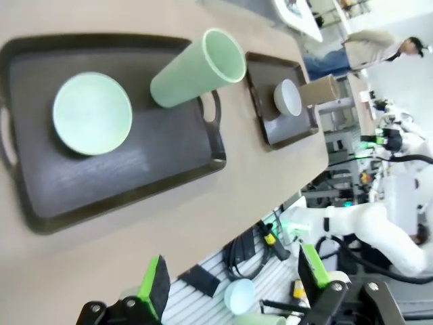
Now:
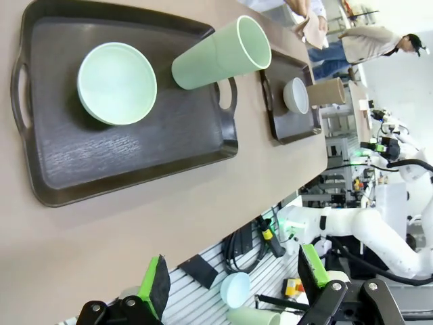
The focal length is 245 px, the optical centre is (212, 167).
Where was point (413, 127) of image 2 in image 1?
[416, 115]
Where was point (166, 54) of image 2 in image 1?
[143, 74]
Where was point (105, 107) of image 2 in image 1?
[83, 138]
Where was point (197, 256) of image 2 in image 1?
[197, 267]
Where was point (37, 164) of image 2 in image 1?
[26, 196]
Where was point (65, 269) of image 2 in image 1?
[61, 290]
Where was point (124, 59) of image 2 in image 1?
[98, 88]
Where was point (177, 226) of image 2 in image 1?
[169, 241]
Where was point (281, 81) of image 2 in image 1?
[270, 85]
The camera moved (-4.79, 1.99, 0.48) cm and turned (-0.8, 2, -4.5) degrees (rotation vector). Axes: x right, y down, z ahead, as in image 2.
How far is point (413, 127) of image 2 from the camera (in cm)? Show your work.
Match in image 1: (416, 115)
Lens distortion: too large to triangulate
Depth ≈ 278.4 cm
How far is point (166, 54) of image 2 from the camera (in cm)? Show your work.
Match in image 1: (143, 74)
Lens distortion: too large to triangulate
Depth ≈ 45.1 cm
